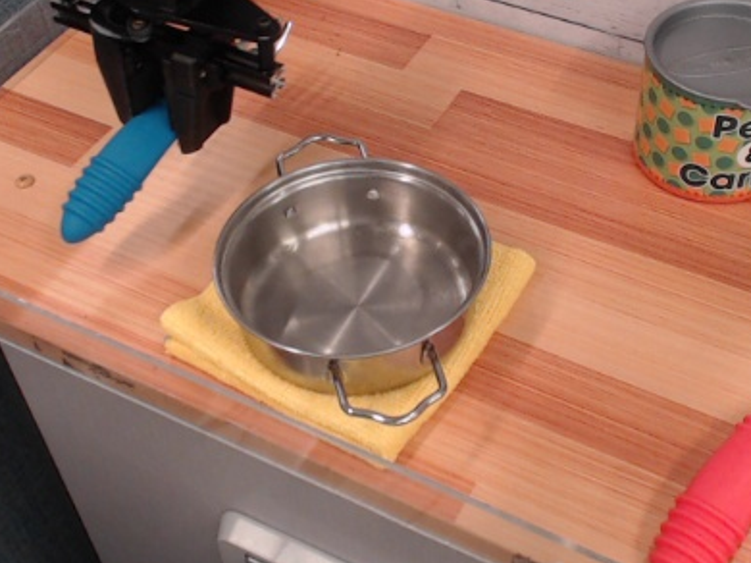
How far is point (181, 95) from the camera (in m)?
0.447
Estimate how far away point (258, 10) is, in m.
0.434
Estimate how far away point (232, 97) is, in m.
0.472
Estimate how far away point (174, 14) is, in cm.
42.7
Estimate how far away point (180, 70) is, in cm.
43.8
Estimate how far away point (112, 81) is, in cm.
46.0
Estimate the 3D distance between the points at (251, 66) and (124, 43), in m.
0.053
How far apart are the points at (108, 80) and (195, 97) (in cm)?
4.1
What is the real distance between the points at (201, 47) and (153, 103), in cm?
5.8
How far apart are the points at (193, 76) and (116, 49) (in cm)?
3.5
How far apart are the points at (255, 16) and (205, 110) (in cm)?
4.4
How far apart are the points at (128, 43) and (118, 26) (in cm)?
0.7
